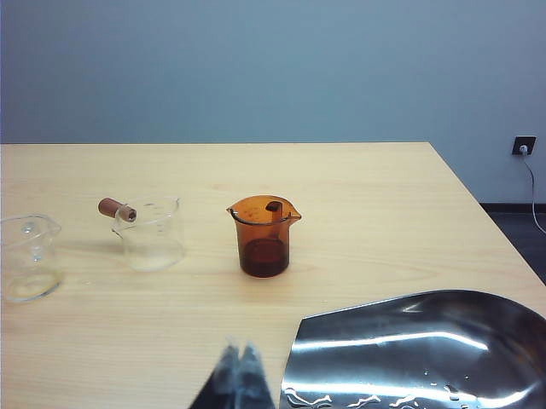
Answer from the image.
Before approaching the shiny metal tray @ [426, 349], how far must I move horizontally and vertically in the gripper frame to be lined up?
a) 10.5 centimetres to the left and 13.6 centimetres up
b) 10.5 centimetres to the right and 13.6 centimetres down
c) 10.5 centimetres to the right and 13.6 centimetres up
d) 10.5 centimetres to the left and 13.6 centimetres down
b) 10.5 centimetres to the right and 13.6 centimetres down
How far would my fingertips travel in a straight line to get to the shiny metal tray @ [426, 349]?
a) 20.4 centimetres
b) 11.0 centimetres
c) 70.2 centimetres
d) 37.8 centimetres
a) 20.4 centimetres
